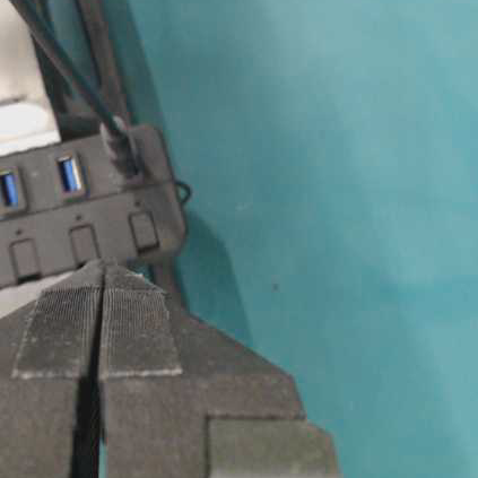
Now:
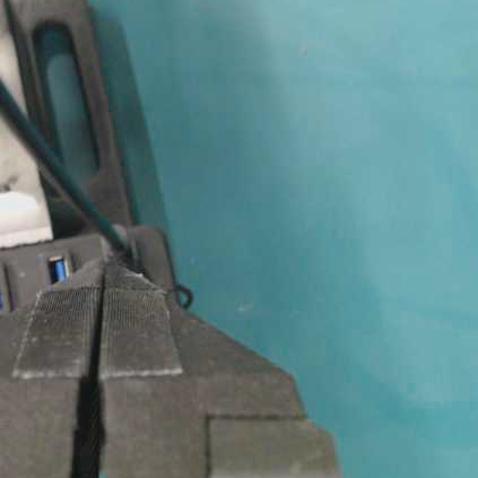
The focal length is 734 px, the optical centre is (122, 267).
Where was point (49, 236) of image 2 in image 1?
[57, 140]
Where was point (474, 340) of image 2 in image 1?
[456, 225]
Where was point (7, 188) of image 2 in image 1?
[17, 101]
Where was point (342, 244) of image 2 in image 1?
[330, 144]
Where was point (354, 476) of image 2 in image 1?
[348, 352]
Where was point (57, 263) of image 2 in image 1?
[65, 163]
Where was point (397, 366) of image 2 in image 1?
[385, 252]
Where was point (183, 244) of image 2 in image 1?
[182, 153]
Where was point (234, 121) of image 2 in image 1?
[224, 37]
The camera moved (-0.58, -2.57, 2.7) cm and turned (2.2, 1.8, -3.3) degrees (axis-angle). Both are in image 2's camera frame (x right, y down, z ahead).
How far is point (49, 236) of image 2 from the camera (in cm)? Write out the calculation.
Same point in image 1: (57, 140)
Lens distortion: small
With the camera's turn undone = (57, 140) rotated by (-2.2, -1.8, 3.3) degrees = (41, 164)
Parallax in y = 164 - 236 = -72 px
Pixels from centre = 164 - 267 = -103 px
Depth = (focal length * move down - pixels from centre * move ahead) / parallax = (734 * (-2.57) - (-103) * 2.7) / (-72) = (-1886.38 - (-278.1)) / (-72) = -1608.28 / (-72) = 22.3 cm
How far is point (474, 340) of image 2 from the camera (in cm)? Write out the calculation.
Same point in image 1: (456, 225)
Lens distortion: small
With the camera's turn undone = (456, 225) rotated by (-2.2, -1.8, 3.3) degrees = (429, 272)
Parallax in y = 272 - 340 = -68 px
Pixels from centre = 272 - 267 = 5 px
Depth = (focal length * move down - pixels from centre * move ahead) / parallax = (734 * (-2.57) - 5 * 2.7) / (-68) = (-1886.38 - 13.5) / (-68) = -1899.88 / (-68) = 27.9 cm
